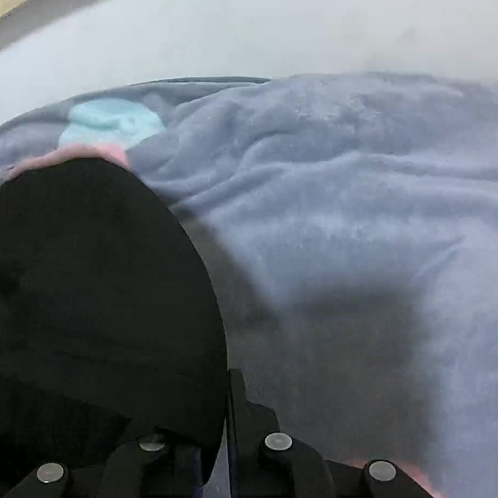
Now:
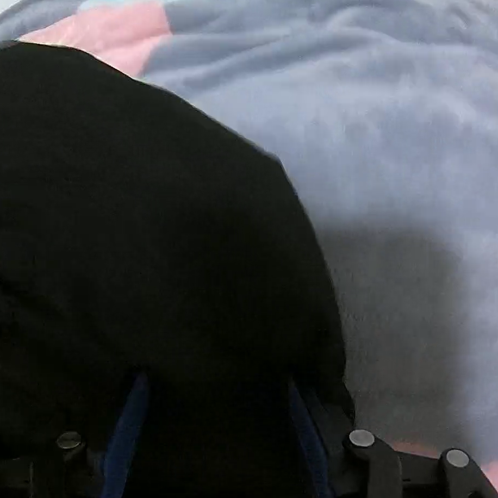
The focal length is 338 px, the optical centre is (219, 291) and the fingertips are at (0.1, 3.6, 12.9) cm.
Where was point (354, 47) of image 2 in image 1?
[260, 184]
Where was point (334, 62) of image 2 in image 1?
[240, 205]
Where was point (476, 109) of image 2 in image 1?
[347, 216]
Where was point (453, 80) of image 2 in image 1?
[330, 198]
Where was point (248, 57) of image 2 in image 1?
[186, 205]
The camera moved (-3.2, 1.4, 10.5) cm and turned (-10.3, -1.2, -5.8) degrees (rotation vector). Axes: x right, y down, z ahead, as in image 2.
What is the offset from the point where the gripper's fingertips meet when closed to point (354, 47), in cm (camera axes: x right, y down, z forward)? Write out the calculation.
Same point in image 1: (260, 184)
Lens distortion: too large to triangulate
Depth by eye ≈ 15.4 cm
Right of the camera ≈ 8.3 cm
Down from the camera ≈ -14.9 cm
From the fingertips = (right, down, depth) - fingertips = (8.3, -14.9, 15.4) - (0.1, 3.6, 12.9) = (8.2, -18.5, 2.5) cm
Between the fingers? no
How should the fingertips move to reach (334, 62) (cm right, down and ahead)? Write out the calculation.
Same point in image 1: (240, 205)
Lens distortion: too large to triangulate
Depth by eye ≈ 15.4 cm
Right of the camera ≈ 6.7 cm
Down from the camera ≈ -13.2 cm
From the fingertips = (right, down, depth) - fingertips = (6.7, -13.2, 15.4) - (0.1, 3.6, 12.9) = (6.6, -16.8, 2.5) cm
Between the fingers? no
